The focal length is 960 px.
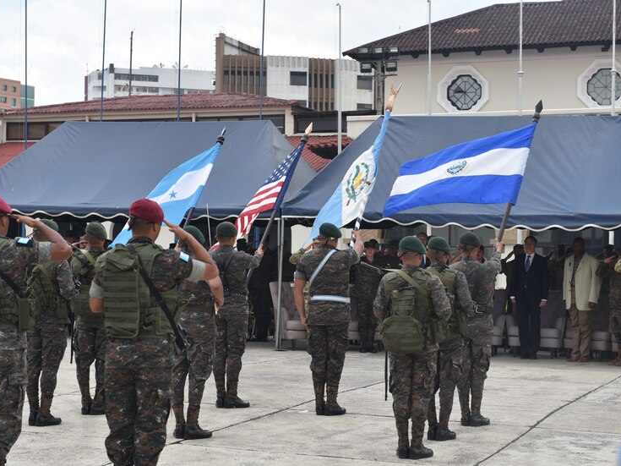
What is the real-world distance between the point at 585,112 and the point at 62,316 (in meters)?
19.1

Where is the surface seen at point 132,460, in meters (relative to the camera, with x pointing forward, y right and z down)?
(6.15, -1.14, 1.45)

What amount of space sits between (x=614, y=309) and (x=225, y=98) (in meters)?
26.3

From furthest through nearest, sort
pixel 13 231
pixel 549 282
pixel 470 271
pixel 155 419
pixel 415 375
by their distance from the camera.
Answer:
pixel 13 231 > pixel 549 282 > pixel 470 271 > pixel 415 375 > pixel 155 419

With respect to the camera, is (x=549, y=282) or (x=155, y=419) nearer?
(x=155, y=419)

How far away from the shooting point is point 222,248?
10.2 metres

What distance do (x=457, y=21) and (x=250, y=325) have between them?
21.9 metres

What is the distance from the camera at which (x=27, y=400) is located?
10928 mm

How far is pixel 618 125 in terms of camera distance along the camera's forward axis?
53.1ft

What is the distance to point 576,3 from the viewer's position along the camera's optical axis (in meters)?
36.5

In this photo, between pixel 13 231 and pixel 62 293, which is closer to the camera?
pixel 62 293

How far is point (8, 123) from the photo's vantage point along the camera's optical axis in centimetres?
4034

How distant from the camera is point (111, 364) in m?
6.10

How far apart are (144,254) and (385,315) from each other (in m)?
2.66

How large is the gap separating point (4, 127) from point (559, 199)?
30.5m

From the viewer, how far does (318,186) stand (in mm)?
16578

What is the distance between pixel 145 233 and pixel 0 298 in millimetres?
1119

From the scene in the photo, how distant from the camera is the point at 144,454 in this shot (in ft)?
19.8

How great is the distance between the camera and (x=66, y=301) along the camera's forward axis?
9.45 m

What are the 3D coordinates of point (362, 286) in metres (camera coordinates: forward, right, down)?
(16.39, 0.89, 0.91)

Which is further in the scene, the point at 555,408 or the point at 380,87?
the point at 380,87

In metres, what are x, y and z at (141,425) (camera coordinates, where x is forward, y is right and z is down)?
(6.05, -1.06, 1.21)

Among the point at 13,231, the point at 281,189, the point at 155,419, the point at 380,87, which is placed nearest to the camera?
the point at 155,419
